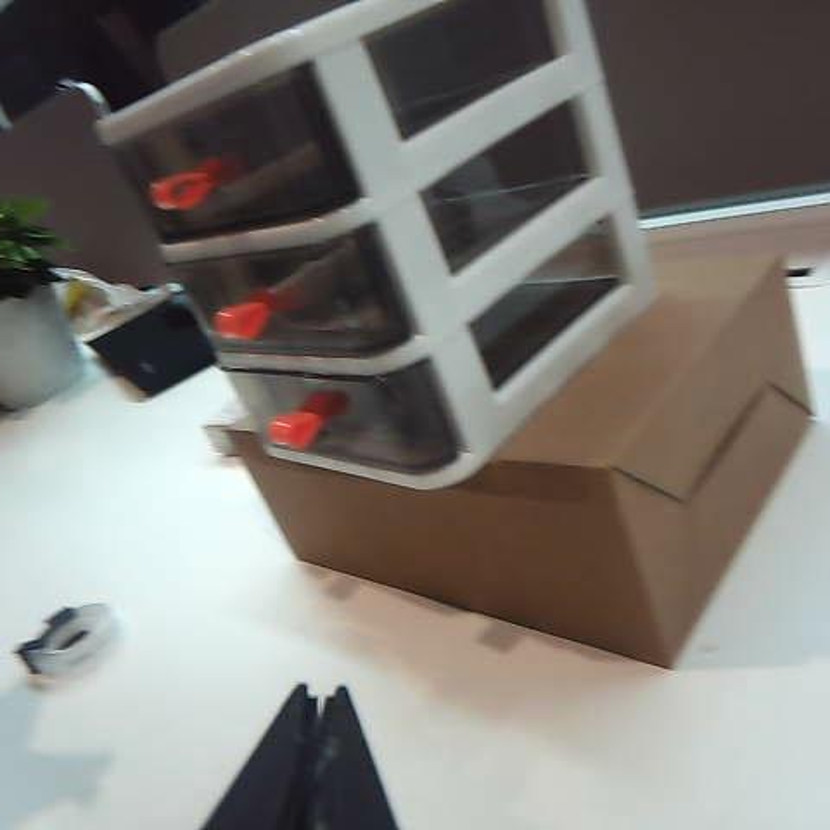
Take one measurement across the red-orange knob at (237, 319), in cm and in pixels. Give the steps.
Actual size: about 2.1 cm
Edge pixels: (213, 319), (267, 319)
Size in pixels = 267 - 213 = 54 px
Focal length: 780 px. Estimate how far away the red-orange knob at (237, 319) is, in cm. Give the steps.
Distance from the camera = focal length * actual size / size in pixels = 780 * 2.1 / 54 = 30.3 cm
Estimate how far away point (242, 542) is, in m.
0.512
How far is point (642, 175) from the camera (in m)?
0.697
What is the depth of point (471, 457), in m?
0.292
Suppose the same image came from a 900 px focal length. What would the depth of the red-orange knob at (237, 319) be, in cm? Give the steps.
Distance from the camera = focal length * actual size / size in pixels = 900 * 2.1 / 54 = 35.0 cm
